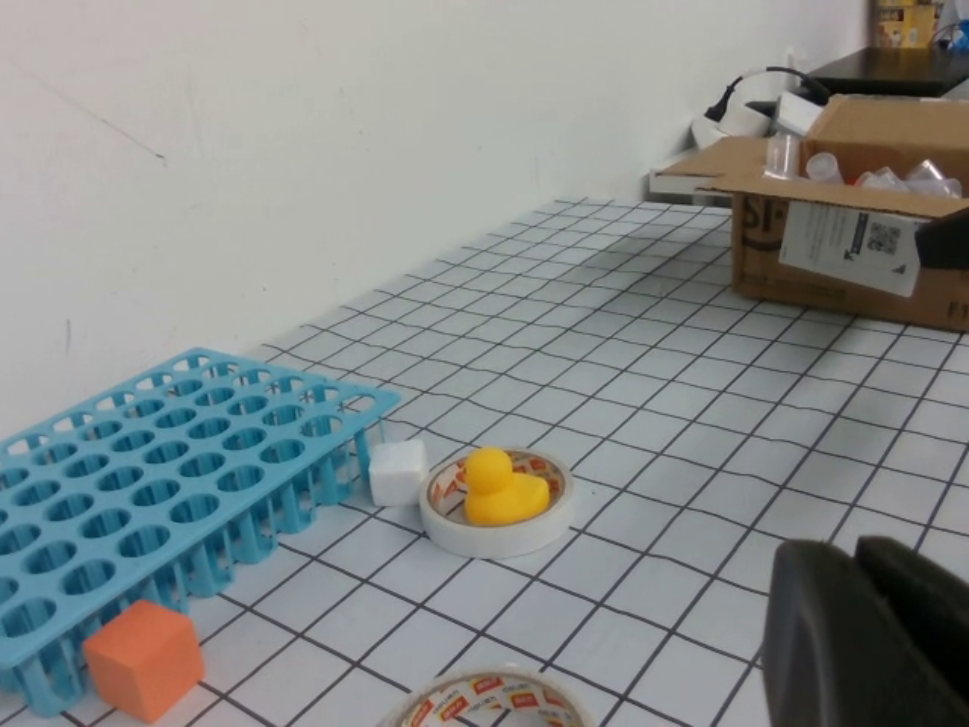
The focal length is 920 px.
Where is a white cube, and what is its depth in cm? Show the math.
Pixel: (398, 462)
Opposite edges: (398, 443), (398, 505)
Apparent span = 505 − 443 = 62 px
True span ≈ 3.9 cm
Depth = focal length × true span / apparent span = 920 × 3.9 / 62 = 57.9 cm
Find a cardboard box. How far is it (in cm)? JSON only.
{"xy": [872, 135], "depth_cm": 82.7}
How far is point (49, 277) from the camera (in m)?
0.655
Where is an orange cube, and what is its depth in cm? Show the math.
Pixel: (146, 665)
Opposite edges: (100, 695), (193, 626)
Apparent span = √((193 − 100)² + (695 − 626)²) = 116 px
True span ≈ 5.3 cm
Depth = focal length × true span / apparent span = 920 × 5.3 / 116 = 42.0 cm
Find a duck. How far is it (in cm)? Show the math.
Pixel: (506, 496)
Opposite edges: (467, 486), (547, 486)
Apparent span = 547 − 467 = 80 px
True span ≈ 4.7 cm
Depth = focal length × true span / apparent span = 920 × 4.7 / 80 = 54.0 cm
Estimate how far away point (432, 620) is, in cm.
46.9
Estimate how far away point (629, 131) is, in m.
1.279
